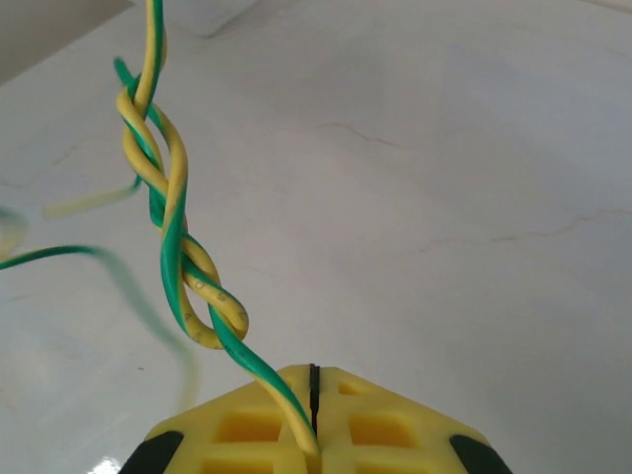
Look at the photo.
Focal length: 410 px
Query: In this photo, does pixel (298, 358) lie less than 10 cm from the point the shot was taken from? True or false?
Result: False.
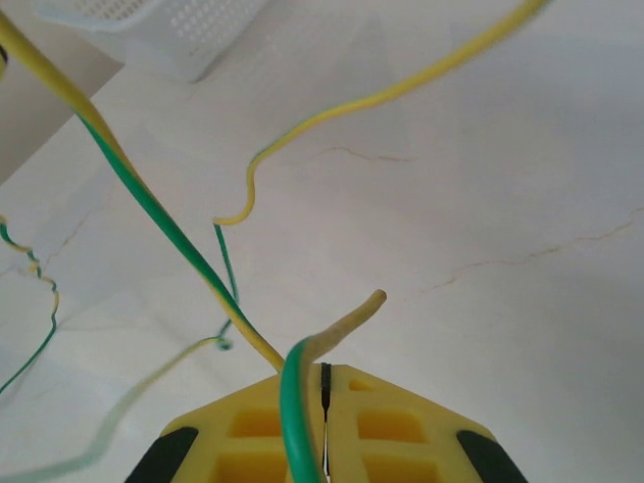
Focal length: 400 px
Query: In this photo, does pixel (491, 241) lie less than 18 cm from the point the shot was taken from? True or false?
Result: False.
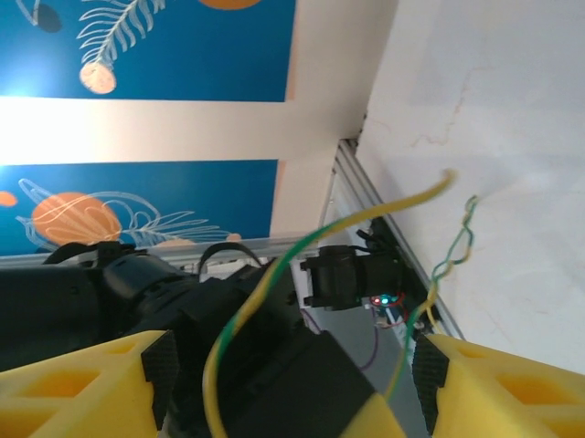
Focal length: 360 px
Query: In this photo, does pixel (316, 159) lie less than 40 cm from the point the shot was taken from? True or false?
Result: False.
